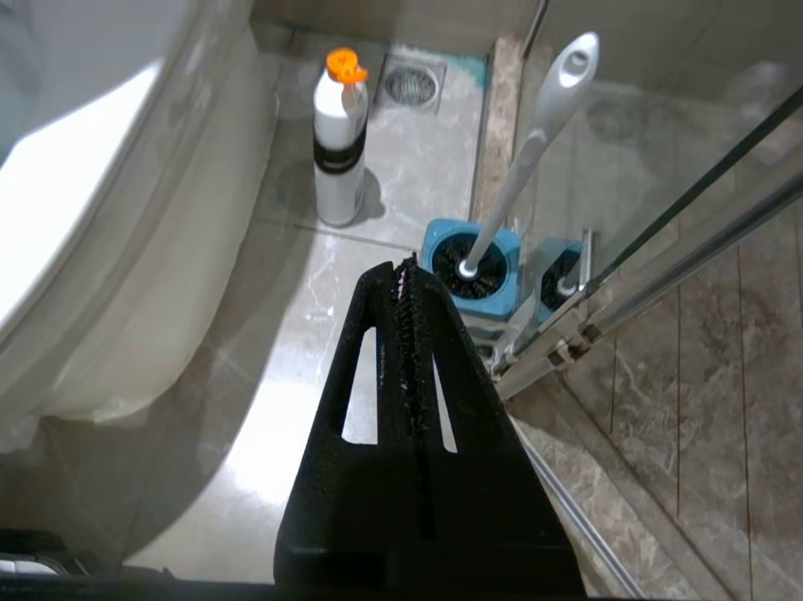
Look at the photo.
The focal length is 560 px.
object width the whole white bottle at column 338, row 91 (centimetres):
5.4
est. distance the toilet brush at column 472, row 251 to the whole white bottle at column 338, row 91 (centimetres):
19.9
the toilet brush at column 472, row 251 distance from viewpoint (centimetres):
53.3
